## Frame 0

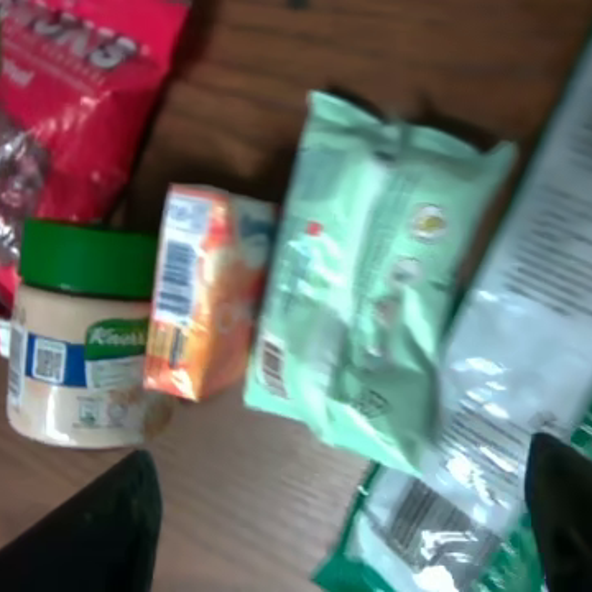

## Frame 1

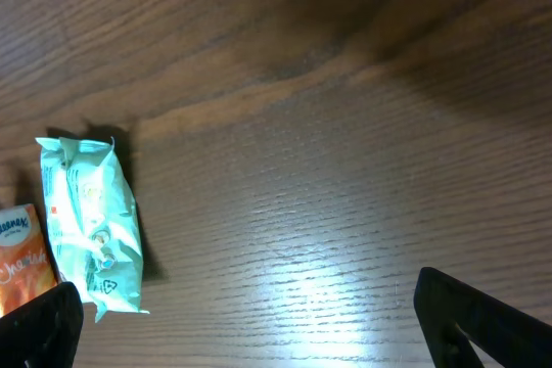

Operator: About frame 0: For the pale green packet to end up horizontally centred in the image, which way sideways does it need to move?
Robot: Left.
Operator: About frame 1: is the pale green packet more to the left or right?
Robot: Left.
